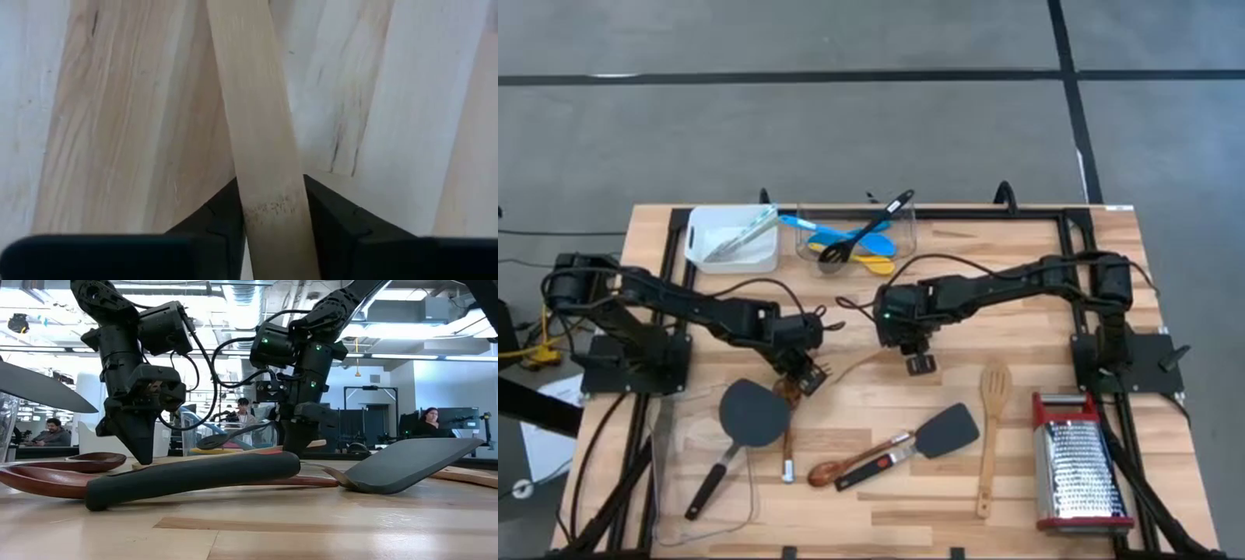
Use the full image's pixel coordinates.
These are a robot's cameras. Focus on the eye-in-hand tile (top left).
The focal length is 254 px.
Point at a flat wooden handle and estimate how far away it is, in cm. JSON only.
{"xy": [257, 124], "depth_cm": 8.3}
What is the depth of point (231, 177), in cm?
10.6
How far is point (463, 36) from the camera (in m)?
0.11
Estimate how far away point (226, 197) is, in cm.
7.9
